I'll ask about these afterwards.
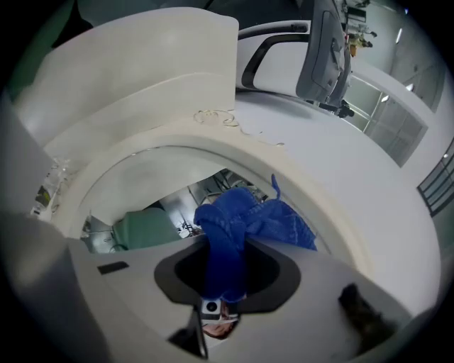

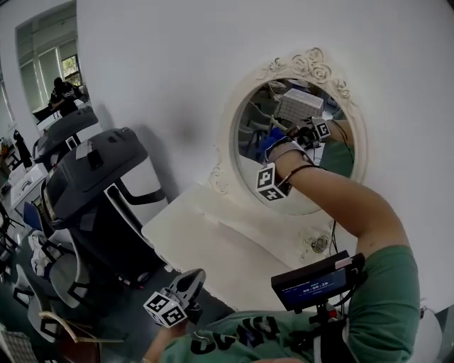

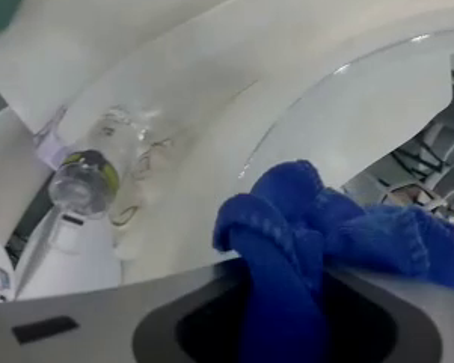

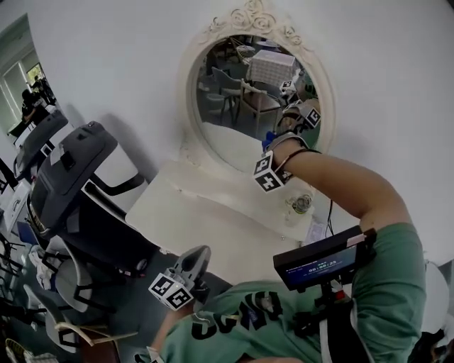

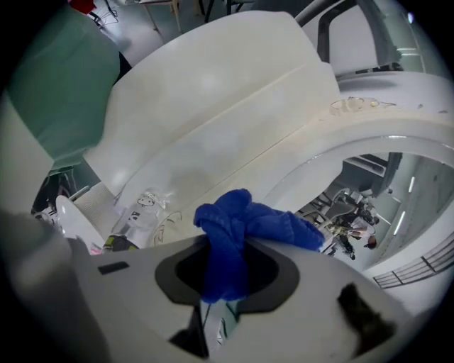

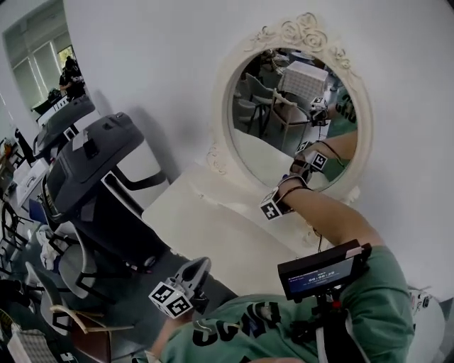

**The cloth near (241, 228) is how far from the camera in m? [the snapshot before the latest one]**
About 0.097 m.

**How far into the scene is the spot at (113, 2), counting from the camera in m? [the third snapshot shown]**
About 0.256 m.

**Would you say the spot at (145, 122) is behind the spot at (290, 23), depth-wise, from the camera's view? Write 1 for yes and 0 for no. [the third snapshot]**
1

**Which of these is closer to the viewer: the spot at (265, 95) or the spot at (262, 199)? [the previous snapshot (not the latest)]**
The spot at (262, 199).

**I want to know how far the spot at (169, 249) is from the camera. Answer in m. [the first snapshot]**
About 0.067 m.

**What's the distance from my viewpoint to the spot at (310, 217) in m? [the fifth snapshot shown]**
About 1.327 m.

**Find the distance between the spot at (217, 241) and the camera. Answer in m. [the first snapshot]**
About 0.090 m.

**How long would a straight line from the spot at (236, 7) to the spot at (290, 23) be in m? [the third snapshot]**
About 0.084 m.

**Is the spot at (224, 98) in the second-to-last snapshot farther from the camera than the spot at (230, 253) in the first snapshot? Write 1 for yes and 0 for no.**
1

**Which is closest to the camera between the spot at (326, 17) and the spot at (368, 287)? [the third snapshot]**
The spot at (368, 287).

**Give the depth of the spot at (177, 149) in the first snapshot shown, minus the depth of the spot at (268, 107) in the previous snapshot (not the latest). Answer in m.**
0.044 m.

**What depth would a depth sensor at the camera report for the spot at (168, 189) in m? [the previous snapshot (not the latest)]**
About 0.229 m.

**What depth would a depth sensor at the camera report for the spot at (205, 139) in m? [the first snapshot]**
About 0.202 m.

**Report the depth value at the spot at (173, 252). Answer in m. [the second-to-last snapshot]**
About 0.066 m.

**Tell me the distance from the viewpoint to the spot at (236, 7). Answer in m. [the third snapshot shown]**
About 0.261 m.

